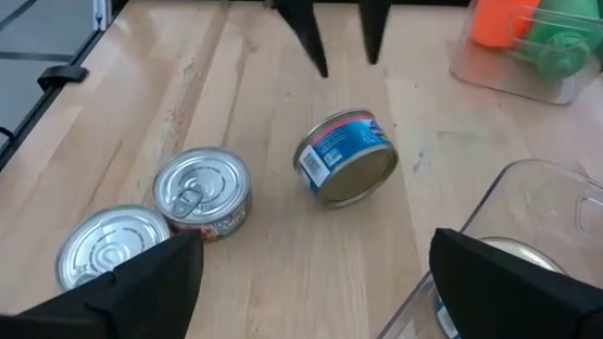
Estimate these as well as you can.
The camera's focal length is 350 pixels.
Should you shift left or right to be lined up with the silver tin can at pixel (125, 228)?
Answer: Going by the photo, left.
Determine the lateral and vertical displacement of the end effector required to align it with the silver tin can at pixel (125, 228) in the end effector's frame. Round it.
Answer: It's 14 centimeters left and 8 centimeters down.
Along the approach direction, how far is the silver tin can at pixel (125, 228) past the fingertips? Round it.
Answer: 15 centimeters ahead.
